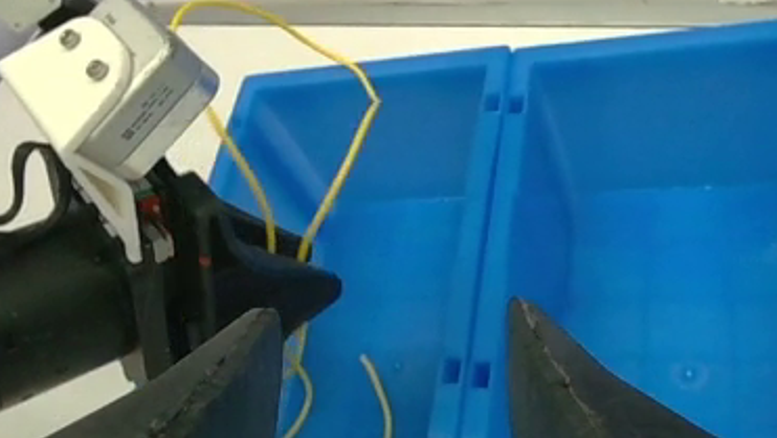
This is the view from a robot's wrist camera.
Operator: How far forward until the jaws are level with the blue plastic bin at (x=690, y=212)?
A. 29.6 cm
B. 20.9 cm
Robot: B
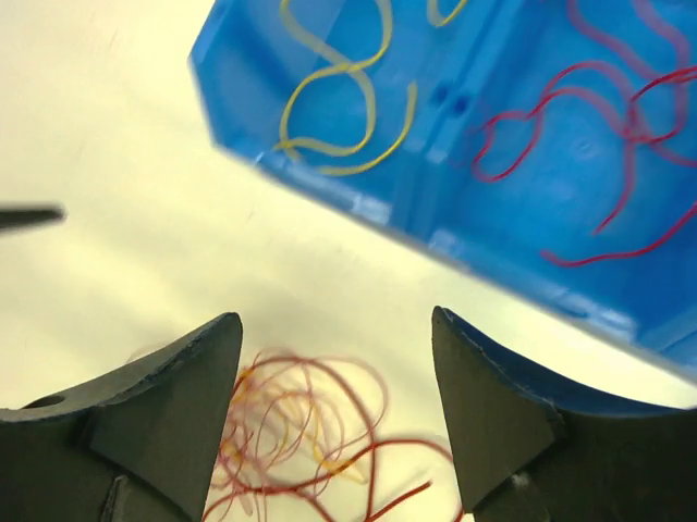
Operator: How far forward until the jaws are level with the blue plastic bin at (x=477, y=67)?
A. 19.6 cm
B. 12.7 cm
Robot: B
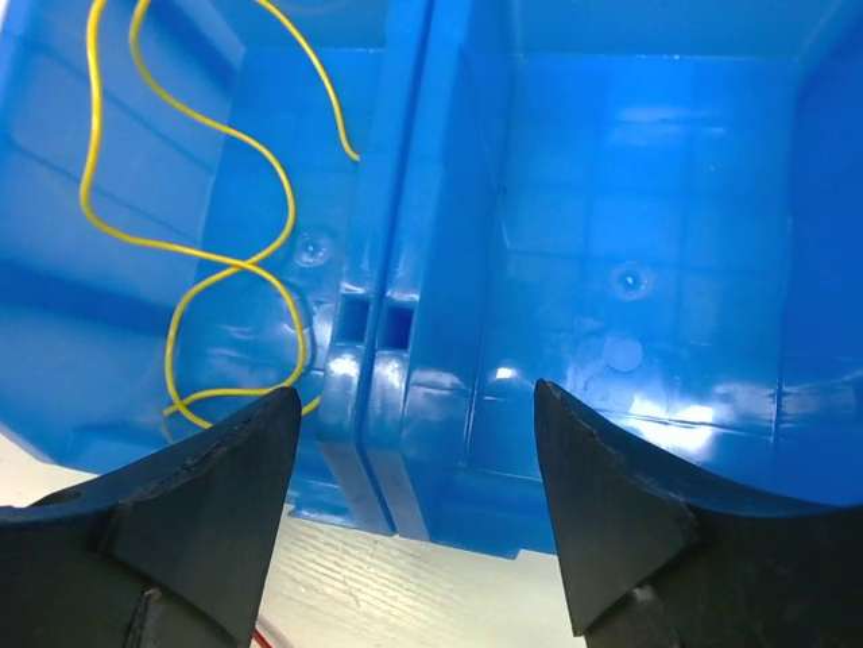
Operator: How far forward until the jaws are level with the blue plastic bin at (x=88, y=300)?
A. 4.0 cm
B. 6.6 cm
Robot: B
